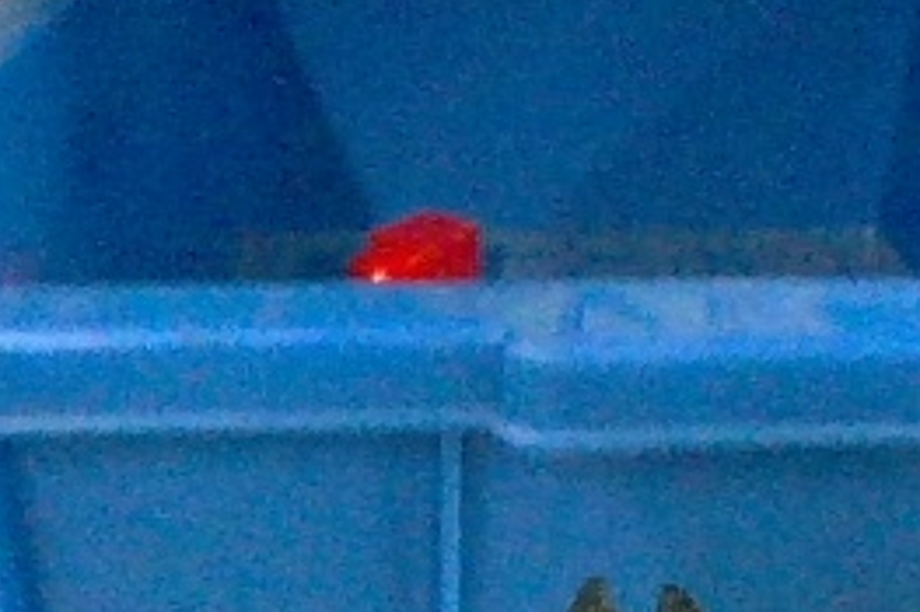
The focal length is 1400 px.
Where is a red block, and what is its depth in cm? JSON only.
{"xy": [414, 246], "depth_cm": 60.4}
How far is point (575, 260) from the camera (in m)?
0.664
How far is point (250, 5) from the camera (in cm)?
63.3
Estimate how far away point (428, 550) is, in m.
0.205
